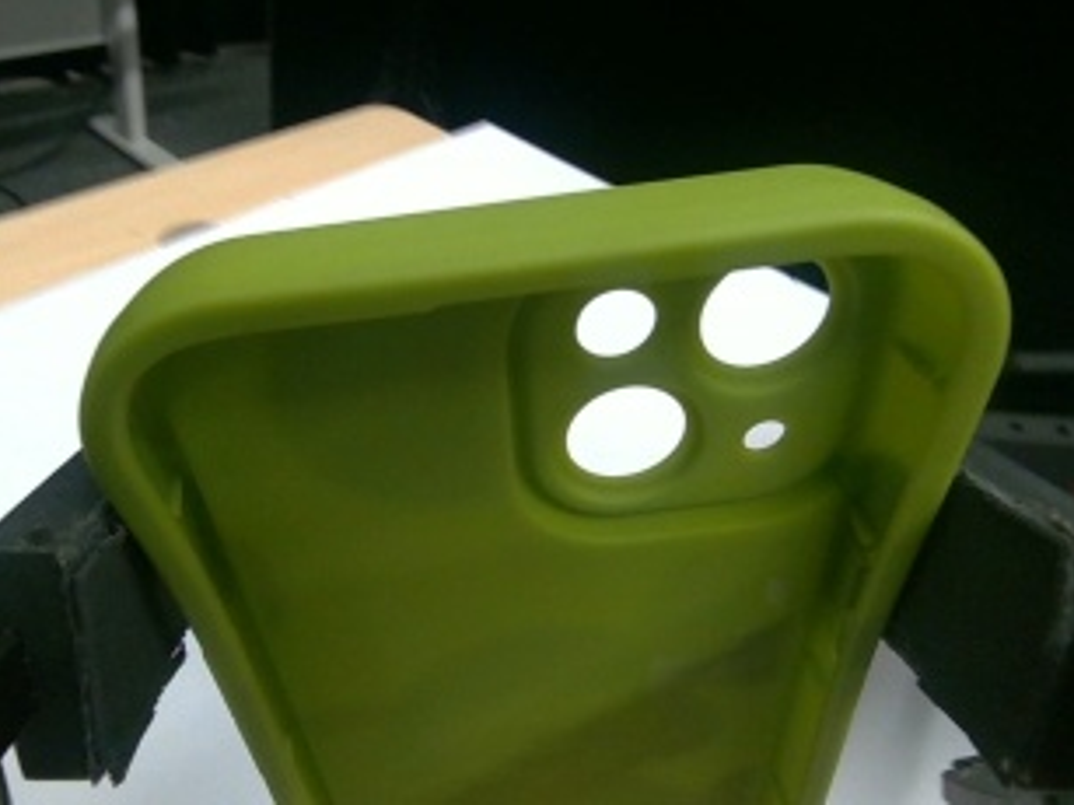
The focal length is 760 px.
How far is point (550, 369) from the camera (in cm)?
7.4
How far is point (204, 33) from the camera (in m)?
2.156
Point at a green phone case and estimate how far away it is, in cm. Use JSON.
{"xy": [554, 544], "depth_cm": 8.3}
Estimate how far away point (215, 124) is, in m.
1.899
